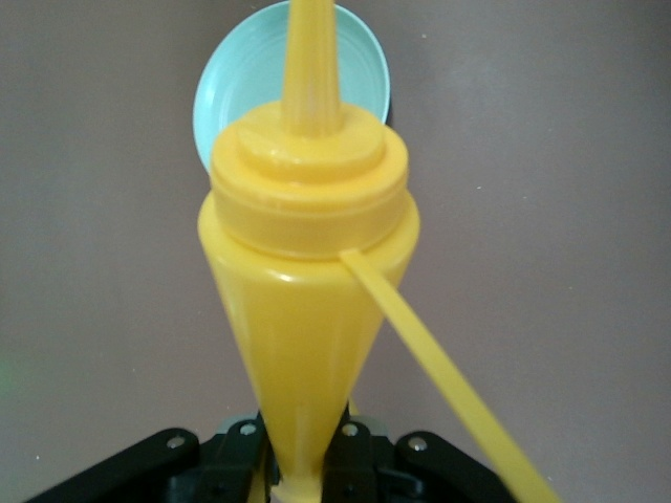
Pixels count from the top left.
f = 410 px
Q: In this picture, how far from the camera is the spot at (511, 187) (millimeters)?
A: 334 millimeters
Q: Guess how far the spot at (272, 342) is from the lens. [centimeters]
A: 8.6 centimeters
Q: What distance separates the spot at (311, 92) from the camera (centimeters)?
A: 7.0 centimeters
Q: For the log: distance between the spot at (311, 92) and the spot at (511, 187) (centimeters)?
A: 30.5 centimeters
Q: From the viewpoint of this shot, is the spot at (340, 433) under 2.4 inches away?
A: No
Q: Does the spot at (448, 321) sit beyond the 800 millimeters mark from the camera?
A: No
